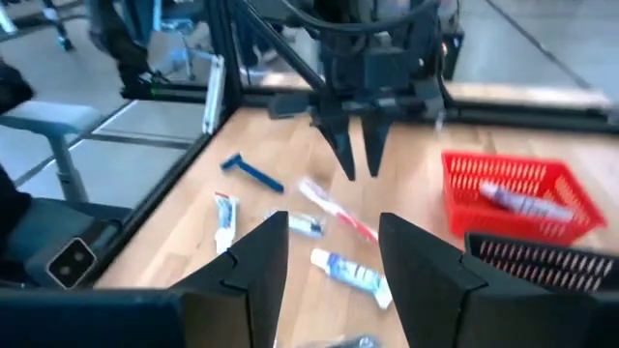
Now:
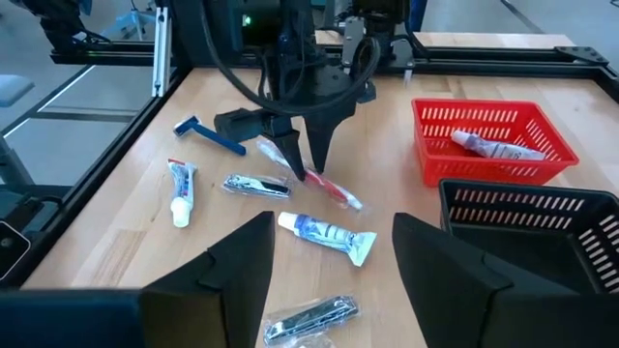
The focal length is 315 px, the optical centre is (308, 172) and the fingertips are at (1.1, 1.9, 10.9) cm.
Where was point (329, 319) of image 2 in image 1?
out of view
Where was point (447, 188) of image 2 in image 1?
[472, 239]
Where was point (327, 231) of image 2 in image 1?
[356, 271]
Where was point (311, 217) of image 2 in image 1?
[342, 257]
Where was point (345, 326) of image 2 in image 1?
out of view
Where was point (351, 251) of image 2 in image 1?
[378, 293]
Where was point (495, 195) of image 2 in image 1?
[521, 250]
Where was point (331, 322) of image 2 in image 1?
out of view
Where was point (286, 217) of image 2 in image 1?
[319, 254]
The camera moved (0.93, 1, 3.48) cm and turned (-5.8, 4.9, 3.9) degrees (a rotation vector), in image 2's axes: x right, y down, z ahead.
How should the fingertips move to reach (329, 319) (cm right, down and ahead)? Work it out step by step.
Match in image 1: out of view, so can't triangulate
Depth ≈ 26.1 cm
Right of the camera = (x - centre x) · depth / focal length = (329 - 308) · 26.1 / 315 = 1.7 cm
Down from the camera = (y - centre y) · depth / focal length = (319 - 172) · 26.1 / 315 = 12.2 cm
From the fingertips = (right, down, depth) - fingertips = (1.7, 12.2, 26.1) - (1.1, 1.9, 10.9) = (0.6, 10.3, 15.2) cm
Between the fingers? no
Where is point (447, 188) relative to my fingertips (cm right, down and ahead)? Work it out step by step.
Match in image 1: (472, 239)
Lens distortion: small
With the camera's turn undone = (472, 239) rotated by (5.8, -4.9, -3.9) degrees = (440, 195)
Disparity in x = 440 - 447 = -7 px, too small to triangulate
Depth ≈ 30.3 cm
Right of the camera = (x - centre x) · depth / focal length = (447 - 308) · 30.3 / 315 = 13.4 cm
Down from the camera = (y - centre y) · depth / focal length = (188 - 172) · 30.3 / 315 = 1.5 cm
From the fingertips = (right, down, depth) - fingertips = (13.4, 1.5, 30.3) - (1.1, 1.9, 10.9) = (12.3, -0.4, 19.4) cm
Between the fingers? no
